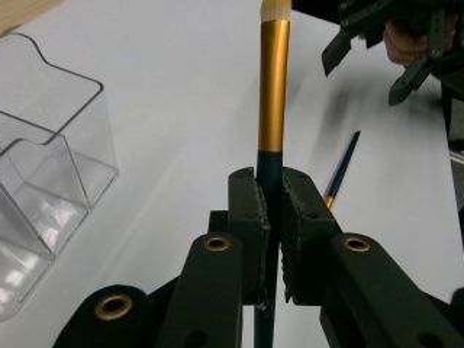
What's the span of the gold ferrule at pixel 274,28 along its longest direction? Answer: 3.6 centimetres.
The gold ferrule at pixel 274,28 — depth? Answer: 8.7 centimetres.
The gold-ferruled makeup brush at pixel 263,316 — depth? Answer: 9.9 centimetres.
